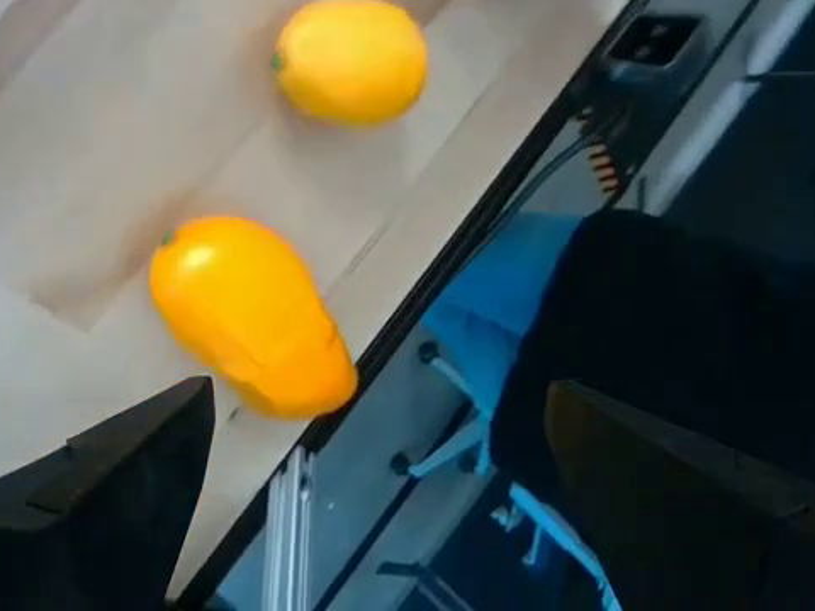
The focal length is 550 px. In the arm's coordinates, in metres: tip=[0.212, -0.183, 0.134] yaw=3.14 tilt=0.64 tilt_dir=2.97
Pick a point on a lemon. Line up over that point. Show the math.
Lemon: at (350, 60)
Going straight down, the gripper lands at: (159, 239)
Offset right in the image ≈ 0.072 m
Offset up in the image ≈ 0.060 m
Image right, in the arm's axes = (cos(yaw), sin(yaw)) = (cos(3.14), sin(3.14)) = (-1.000, 0.002)
Image up, in the arm's axes = (-sin(yaw), cos(yaw)) = (-0.002, -1.000)
Move = offset right · image right + offset up · image up = 0.072 · (-1.000, 0.002) + 0.060 · (-0.002, -1.000) = (-0.072, -0.060) m
Target = tip + move = (0.212, -0.183) + (-0.072, -0.060) = (0.140, -0.243) m
Length of the move = √((-0.072)² + (-0.060)²) = 0.094 m
Lined up before moving (within 0.02 m)? 0.094 ≥ 0.02, so no
